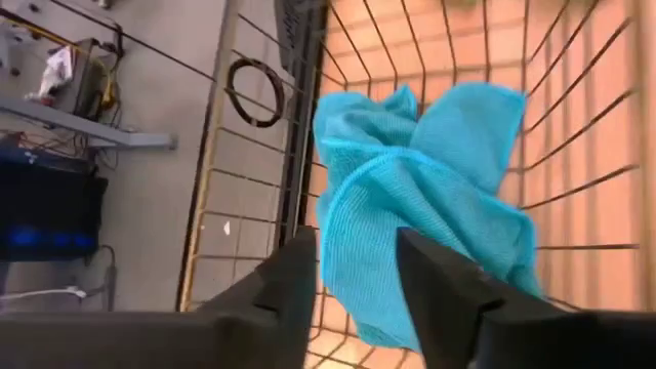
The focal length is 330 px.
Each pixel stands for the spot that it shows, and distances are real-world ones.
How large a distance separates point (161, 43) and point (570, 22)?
7.501 ft

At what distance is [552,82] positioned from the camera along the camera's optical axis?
23.1 centimetres

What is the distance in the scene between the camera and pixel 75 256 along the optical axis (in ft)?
6.624

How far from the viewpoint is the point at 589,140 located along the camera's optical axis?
21.4cm

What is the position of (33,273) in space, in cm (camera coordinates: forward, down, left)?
(227.4, 59.0, 205.8)

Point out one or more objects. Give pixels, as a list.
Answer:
- teal towel (431, 195)

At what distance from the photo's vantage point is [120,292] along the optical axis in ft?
6.114

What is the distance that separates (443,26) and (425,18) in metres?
0.018

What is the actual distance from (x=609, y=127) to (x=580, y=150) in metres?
0.021

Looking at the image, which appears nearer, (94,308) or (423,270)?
(423,270)

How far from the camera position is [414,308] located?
0.100 m

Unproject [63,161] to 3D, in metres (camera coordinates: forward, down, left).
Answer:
(2.087, -0.168, 1.701)

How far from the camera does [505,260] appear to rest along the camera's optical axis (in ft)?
0.571

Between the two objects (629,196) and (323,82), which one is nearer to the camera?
(629,196)

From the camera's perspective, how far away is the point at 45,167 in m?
1.894

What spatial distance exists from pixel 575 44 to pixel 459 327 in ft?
0.819

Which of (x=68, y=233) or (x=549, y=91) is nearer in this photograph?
(x=549, y=91)

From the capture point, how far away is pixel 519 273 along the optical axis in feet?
0.585
